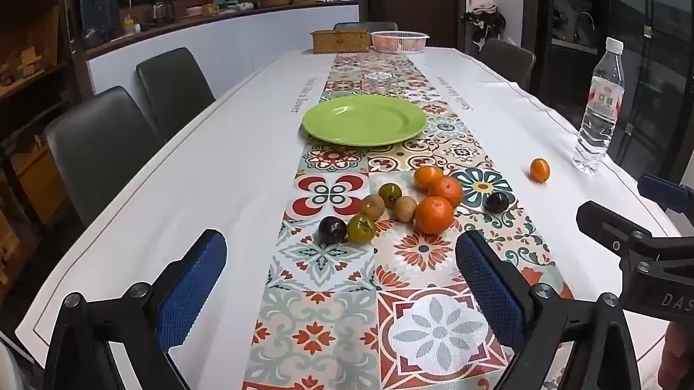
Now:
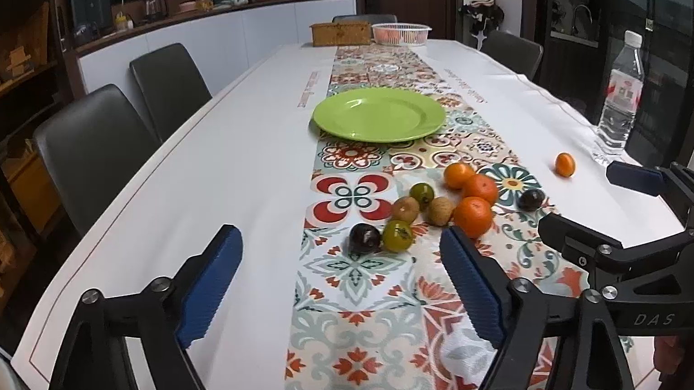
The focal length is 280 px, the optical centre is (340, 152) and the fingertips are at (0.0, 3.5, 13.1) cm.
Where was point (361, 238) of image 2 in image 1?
[328, 229]
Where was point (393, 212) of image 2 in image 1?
[360, 208]
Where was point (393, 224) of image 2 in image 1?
[357, 218]
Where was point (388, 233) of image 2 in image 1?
[352, 225]
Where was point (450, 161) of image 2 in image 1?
[424, 164]
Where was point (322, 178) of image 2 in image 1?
[304, 177]
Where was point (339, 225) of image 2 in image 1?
[314, 218]
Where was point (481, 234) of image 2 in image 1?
[442, 231]
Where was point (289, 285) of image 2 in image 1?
[264, 267]
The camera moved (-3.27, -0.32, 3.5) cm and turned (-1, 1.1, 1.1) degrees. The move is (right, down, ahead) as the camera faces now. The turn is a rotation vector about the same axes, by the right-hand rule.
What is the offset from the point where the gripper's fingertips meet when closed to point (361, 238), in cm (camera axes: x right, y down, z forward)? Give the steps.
In image 1: (328, 229)
Lens distortion: small
Without the rotation = (328, 229) rotated by (1, -1.1, -1.1) degrees = (324, 224)
Shift in x = 324 - 361 = -37 px
Pixels from centre = 324 - 340 = -16 px
Depth = (focal length * move right - pixels from centre * move ahead) / shift = (280 * (-3.27) - (-16) * 3.5) / (-37) = (-915.6 - (-56)) / (-37) = -859.6 / (-37) = 23.2 cm
Right of the camera ≈ 1.7 cm
Down from the camera ≈ 7.4 cm
From the fingertips = (right, down, depth) - fingertips = (1.7, 7.4, 23.2) - (0.0, 3.5, 13.1) = (1.7, 3.9, 10.1) cm
Between the fingers? no
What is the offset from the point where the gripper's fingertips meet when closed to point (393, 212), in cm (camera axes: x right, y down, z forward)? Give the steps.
In image 1: (360, 208)
Lens distortion: small
Without the rotation = (360, 208) rotated by (1, -1.1, -1.1) degrees = (356, 203)
Shift in x = 356 - 393 = -37 px
Pixels from centre = 356 - 340 = 16 px
Depth = (focal length * move right - pixels from centre * move ahead) / shift = (280 * (-3.27) - 16 * 3.5) / (-37) = (-915.6 - 56) / (-37) = -971.6 / (-37) = 26.3 cm
Right of the camera ≈ 5.1 cm
Down from the camera ≈ 5.9 cm
From the fingertips = (right, down, depth) - fingertips = (5.1, 5.9, 26.3) - (0.0, 3.5, 13.1) = (5.1, 2.4, 13.2) cm
Between the fingers? no
